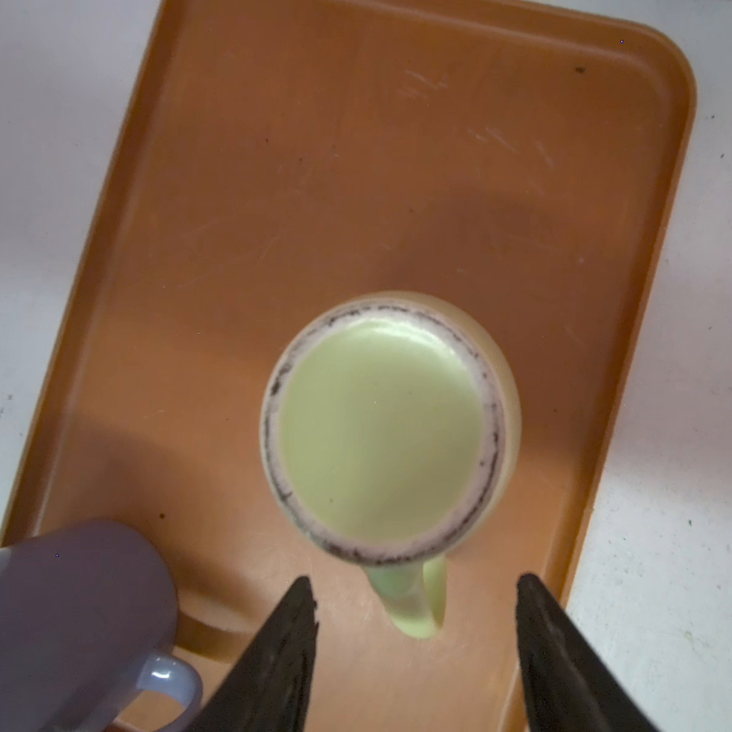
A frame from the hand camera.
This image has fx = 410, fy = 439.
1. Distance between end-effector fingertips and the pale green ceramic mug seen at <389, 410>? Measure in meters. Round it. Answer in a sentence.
Distance is 0.04 m.
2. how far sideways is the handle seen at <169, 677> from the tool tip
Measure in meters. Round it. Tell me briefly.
0.10 m to the left.
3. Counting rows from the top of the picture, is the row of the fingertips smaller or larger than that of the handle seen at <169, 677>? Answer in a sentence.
The row number is smaller for the fingertips.
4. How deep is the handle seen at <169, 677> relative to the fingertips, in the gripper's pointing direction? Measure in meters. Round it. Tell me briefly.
About 0.04 m, forward only.
